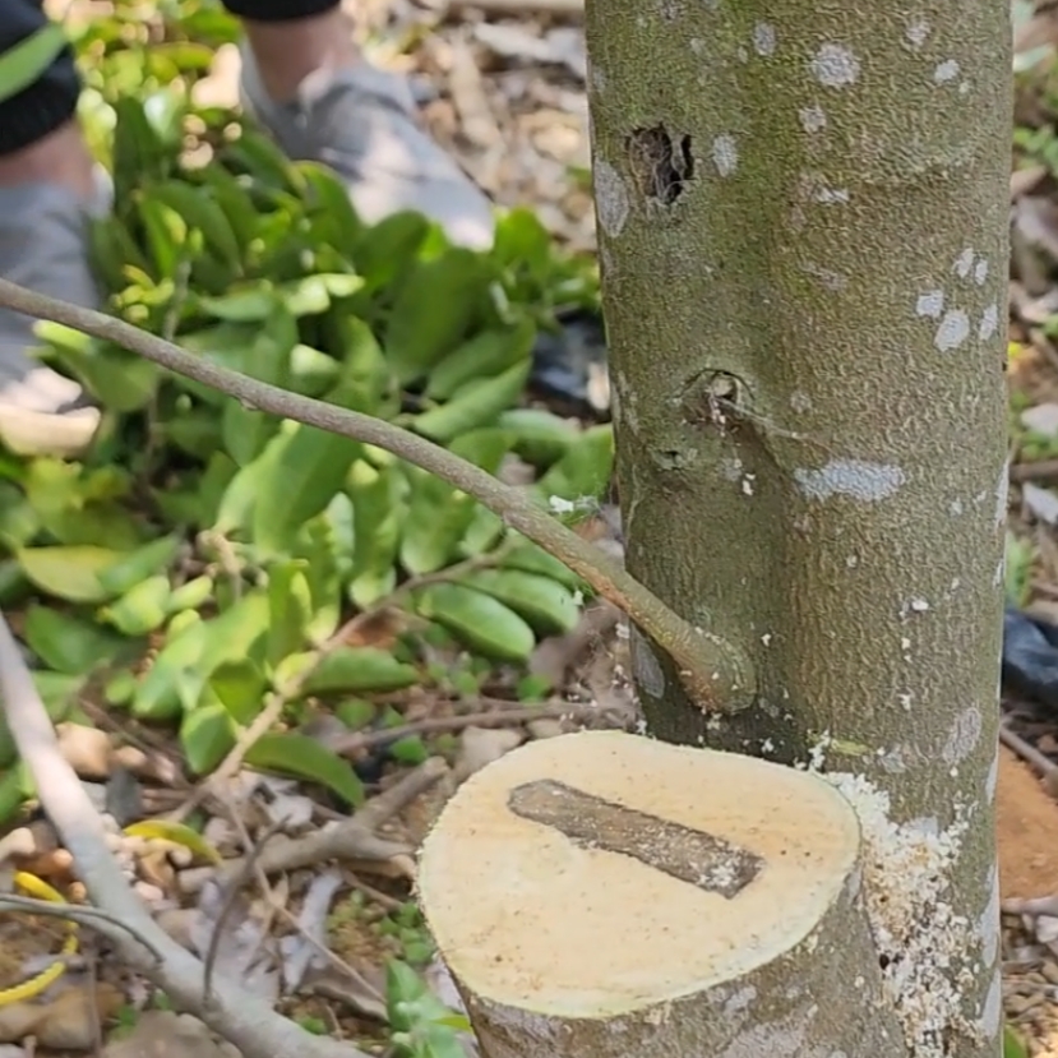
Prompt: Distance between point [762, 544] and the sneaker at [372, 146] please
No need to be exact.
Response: 0.8m

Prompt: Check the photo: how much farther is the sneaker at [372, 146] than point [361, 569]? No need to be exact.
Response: 0.2m

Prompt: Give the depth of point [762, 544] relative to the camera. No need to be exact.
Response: 0.7m

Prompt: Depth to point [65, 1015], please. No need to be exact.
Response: 1.1m

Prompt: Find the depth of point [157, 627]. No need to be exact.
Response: 1.2m

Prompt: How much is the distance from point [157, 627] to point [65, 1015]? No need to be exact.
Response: 0.2m

